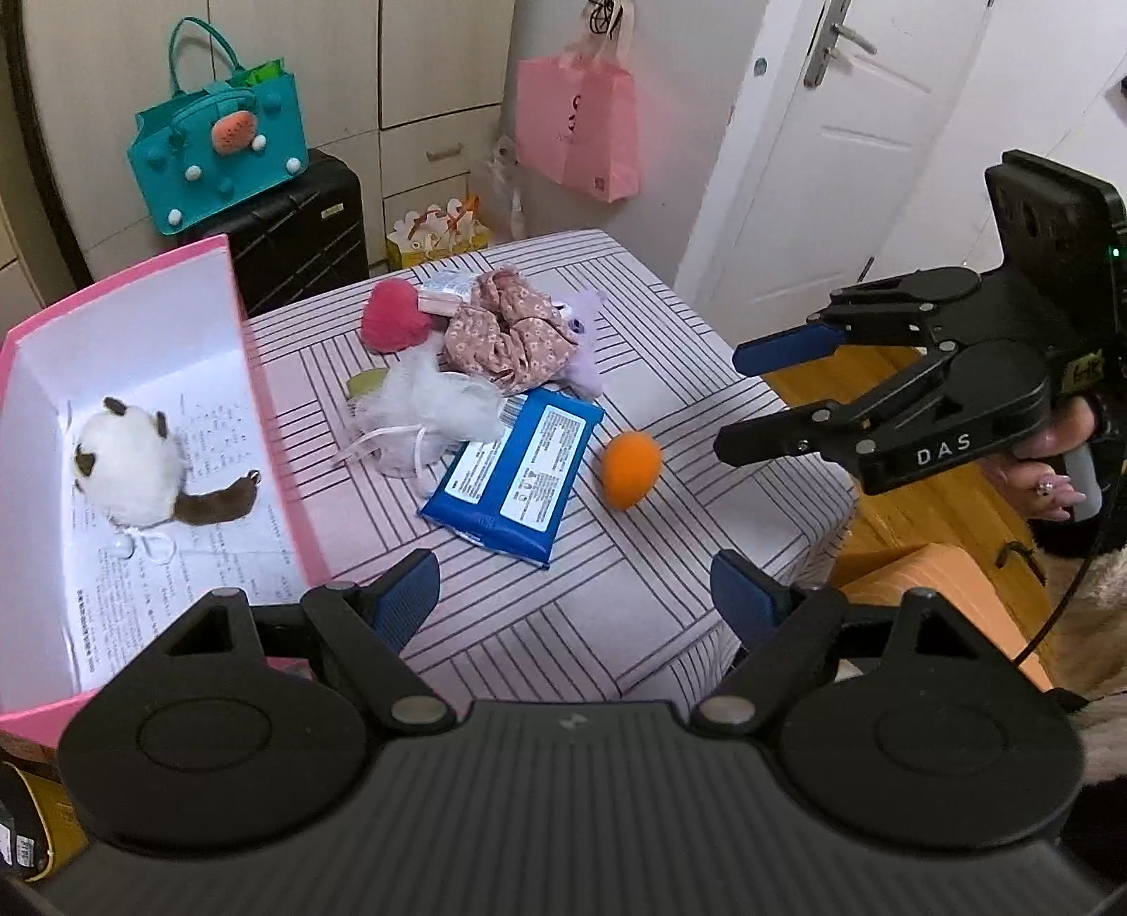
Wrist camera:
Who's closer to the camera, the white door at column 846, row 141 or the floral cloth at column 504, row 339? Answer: the floral cloth
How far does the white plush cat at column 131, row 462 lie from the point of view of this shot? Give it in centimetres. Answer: 23.4cm
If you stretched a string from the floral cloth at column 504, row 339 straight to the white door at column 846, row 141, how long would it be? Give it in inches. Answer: 41.2in
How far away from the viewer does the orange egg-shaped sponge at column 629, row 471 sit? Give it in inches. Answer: 13.1in
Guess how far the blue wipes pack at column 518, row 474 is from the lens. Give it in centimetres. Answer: 33.0cm
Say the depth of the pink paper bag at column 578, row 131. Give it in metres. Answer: 0.915m
